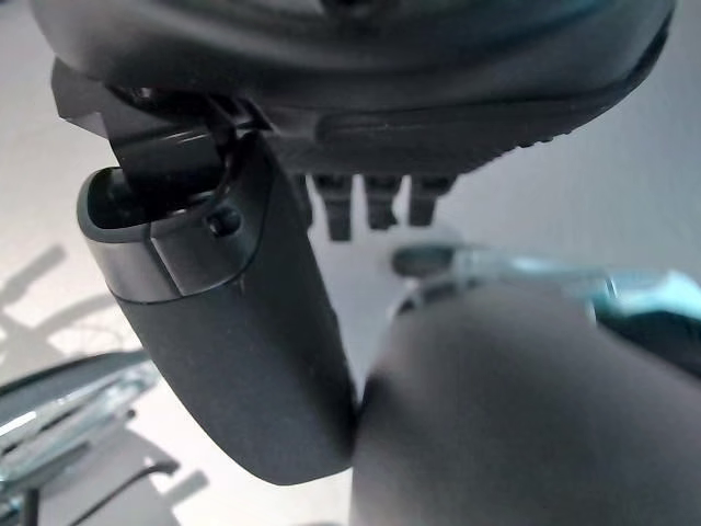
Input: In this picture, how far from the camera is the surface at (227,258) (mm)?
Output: 60
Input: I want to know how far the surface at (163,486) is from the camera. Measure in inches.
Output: 25.1
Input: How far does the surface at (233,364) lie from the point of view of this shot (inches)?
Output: 2.8
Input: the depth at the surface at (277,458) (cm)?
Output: 9.9
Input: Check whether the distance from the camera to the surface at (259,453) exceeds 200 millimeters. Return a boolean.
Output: False
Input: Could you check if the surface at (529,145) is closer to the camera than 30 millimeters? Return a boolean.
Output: False
